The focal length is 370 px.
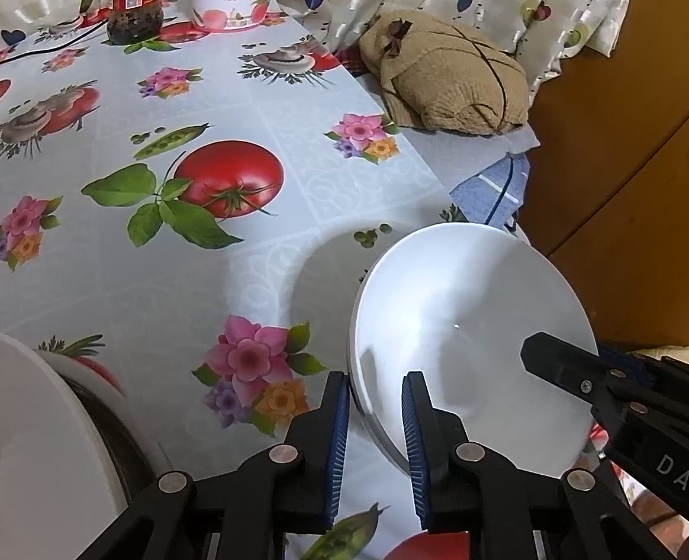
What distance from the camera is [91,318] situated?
148mm

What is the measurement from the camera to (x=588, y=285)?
2.543ft

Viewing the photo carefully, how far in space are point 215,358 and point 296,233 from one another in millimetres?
81

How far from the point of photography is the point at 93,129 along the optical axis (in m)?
0.206

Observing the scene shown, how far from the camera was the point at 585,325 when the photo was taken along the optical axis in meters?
0.138

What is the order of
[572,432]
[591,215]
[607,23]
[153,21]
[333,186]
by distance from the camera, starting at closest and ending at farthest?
[572,432]
[333,186]
[153,21]
[607,23]
[591,215]

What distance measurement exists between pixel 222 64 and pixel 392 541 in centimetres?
36.4

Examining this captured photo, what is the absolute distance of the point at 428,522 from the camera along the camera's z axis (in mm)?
63

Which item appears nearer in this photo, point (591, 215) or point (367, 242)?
point (367, 242)

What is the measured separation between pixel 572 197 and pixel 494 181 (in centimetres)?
34.8

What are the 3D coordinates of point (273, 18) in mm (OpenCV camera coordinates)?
(-91, -310, 345)

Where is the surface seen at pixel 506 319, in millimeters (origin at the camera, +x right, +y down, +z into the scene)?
(78, 19, 164)

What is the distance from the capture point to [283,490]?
69mm

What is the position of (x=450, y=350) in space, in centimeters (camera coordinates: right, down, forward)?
(5.1, 3.4, 16.8)

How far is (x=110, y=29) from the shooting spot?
0.253m

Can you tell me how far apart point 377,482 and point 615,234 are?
82.7 centimetres

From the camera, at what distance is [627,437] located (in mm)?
78

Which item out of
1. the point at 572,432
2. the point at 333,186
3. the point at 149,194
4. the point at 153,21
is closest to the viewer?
the point at 572,432

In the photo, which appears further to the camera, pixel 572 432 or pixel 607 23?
pixel 607 23

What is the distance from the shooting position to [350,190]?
0.224m

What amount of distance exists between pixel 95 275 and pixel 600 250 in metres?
0.933

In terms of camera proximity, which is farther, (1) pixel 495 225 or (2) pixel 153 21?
(1) pixel 495 225

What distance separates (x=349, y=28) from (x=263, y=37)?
26.2 centimetres
